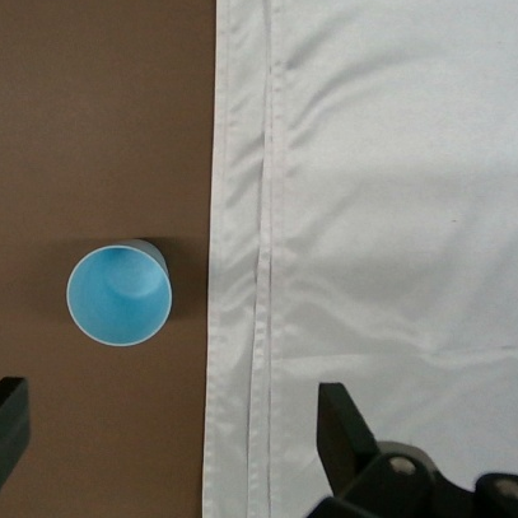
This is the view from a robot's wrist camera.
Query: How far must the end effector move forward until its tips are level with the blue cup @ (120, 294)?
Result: about 27 centimetres
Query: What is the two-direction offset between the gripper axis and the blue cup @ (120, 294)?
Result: left: 7 centimetres; down: 3 centimetres
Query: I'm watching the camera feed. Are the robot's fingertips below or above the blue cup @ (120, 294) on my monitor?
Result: below
